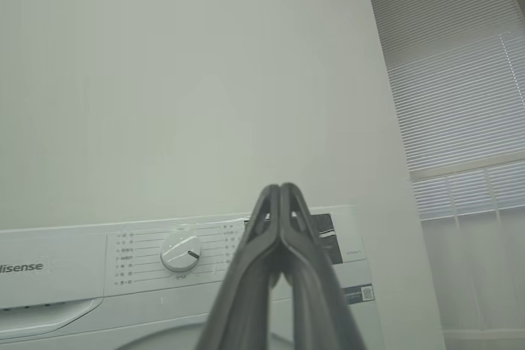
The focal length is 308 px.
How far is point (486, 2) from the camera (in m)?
1.897
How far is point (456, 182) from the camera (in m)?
1.855
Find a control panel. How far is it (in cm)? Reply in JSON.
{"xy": [181, 252], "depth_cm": 44.2}
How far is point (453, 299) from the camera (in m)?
1.770
